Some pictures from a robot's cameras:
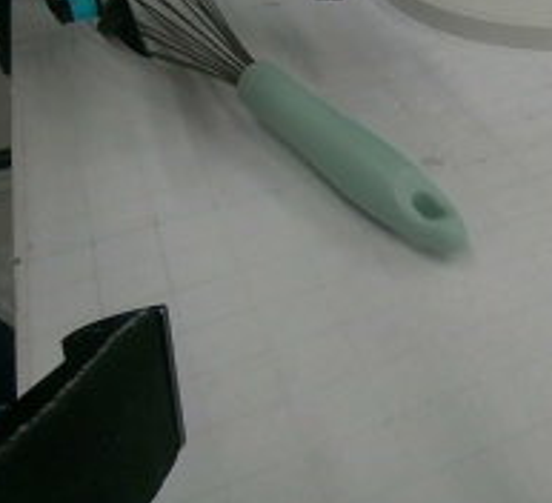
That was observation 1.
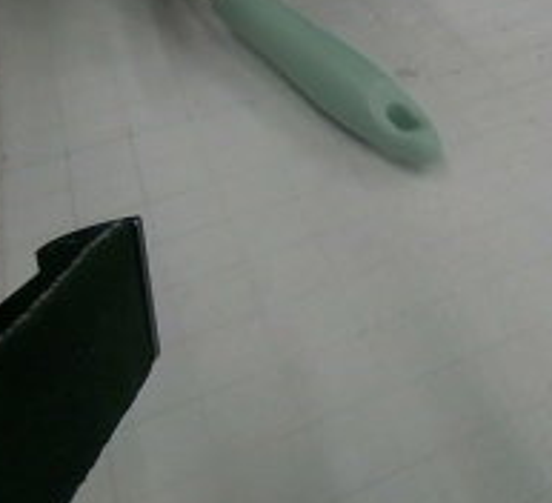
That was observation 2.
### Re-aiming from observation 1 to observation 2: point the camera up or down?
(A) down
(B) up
A

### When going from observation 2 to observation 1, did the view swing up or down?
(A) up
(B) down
A

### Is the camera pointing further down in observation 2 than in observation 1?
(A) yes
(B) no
A

